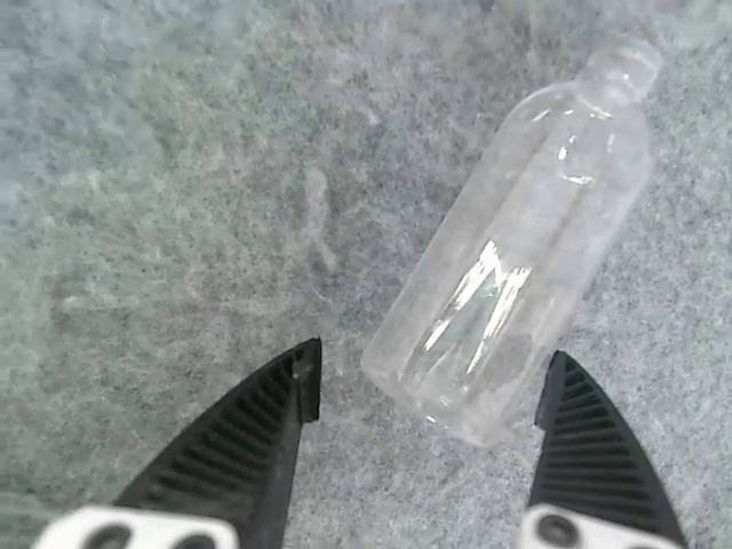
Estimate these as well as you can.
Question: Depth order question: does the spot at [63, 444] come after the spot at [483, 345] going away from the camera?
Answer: no

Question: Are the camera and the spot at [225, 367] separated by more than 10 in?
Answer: no

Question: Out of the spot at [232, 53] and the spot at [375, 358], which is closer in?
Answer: the spot at [232, 53]

